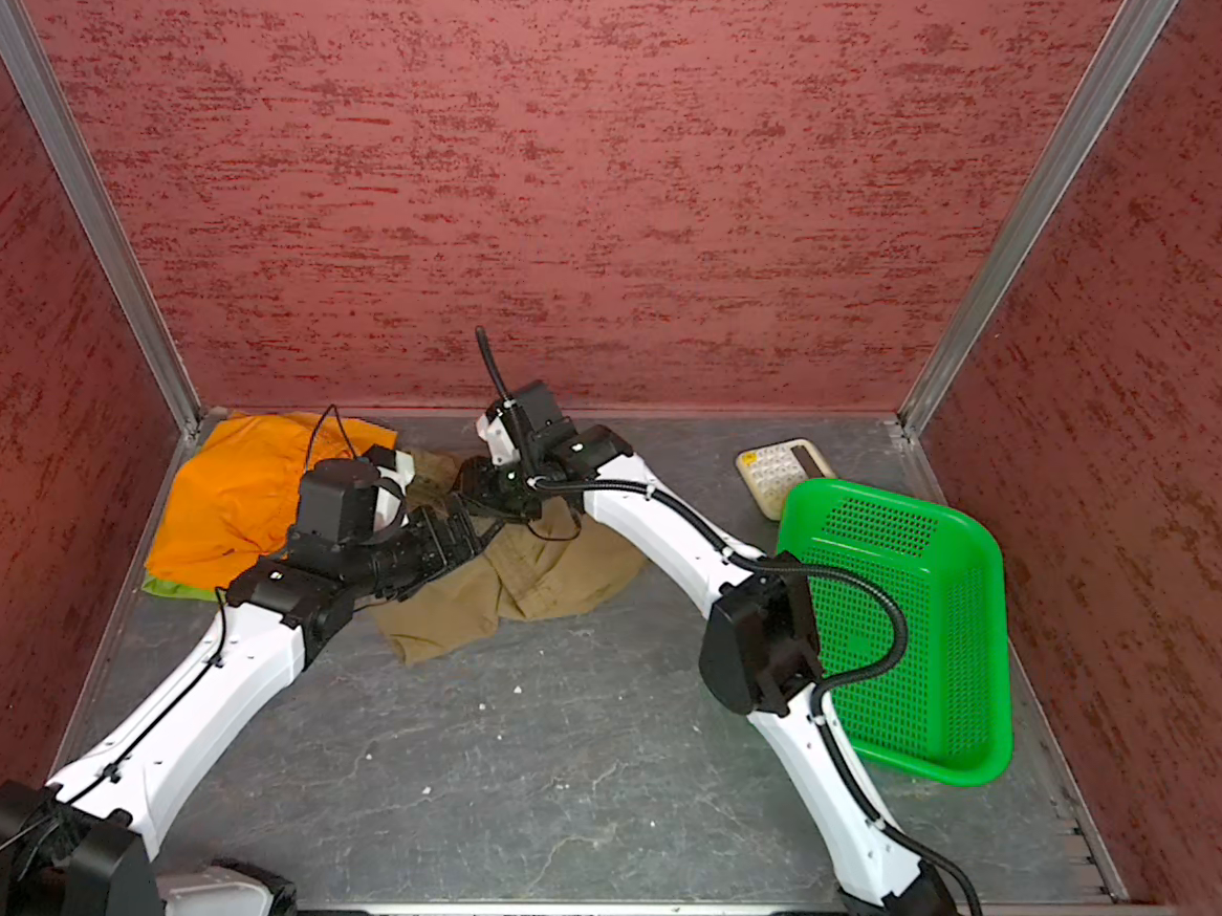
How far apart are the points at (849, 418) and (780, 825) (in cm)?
69.1
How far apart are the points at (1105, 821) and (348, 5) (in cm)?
125.0
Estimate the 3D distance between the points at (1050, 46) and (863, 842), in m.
0.89
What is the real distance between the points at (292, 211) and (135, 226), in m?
0.22
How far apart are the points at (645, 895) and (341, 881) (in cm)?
31.8
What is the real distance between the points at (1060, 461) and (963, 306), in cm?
27.8
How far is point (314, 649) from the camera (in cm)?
59.8
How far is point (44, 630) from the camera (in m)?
0.91
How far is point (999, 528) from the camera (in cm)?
106.8
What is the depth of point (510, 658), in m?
0.97
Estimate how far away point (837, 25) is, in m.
0.83
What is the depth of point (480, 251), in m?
1.05
